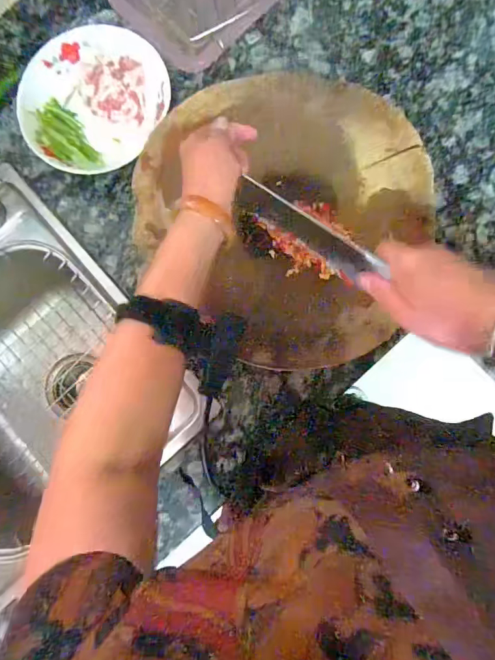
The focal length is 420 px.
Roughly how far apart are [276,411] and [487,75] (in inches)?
18.92

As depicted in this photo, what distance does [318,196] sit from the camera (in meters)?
0.458

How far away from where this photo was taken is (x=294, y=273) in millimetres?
455

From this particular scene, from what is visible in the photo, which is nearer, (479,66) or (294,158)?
(294,158)

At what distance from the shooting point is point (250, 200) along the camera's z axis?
0.435m

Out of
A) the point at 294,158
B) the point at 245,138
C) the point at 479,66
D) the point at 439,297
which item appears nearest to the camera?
the point at 439,297

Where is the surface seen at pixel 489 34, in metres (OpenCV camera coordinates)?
(0.300, -0.366, 0.523)

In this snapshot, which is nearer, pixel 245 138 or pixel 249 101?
pixel 245 138

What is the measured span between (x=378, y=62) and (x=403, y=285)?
374mm

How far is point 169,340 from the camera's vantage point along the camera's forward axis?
0.322 m

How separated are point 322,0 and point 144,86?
9.97 inches

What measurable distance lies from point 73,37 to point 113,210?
0.722ft

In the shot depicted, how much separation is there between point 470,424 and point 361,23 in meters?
0.504

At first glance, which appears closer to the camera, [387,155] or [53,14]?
[387,155]

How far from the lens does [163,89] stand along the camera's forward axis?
0.515 meters

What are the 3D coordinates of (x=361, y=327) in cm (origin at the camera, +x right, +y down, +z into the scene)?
(12.1, -0.2, 44.8)

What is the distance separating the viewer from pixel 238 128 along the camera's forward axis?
41.9cm

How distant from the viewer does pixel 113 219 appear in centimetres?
52.8

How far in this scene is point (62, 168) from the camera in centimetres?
51.6

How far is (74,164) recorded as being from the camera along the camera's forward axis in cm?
51.8

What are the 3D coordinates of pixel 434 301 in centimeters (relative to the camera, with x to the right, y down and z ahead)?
(13.3, -2.0, 30.2)

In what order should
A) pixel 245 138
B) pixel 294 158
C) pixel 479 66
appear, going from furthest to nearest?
1. pixel 479 66
2. pixel 294 158
3. pixel 245 138

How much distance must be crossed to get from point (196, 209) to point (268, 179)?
142 millimetres
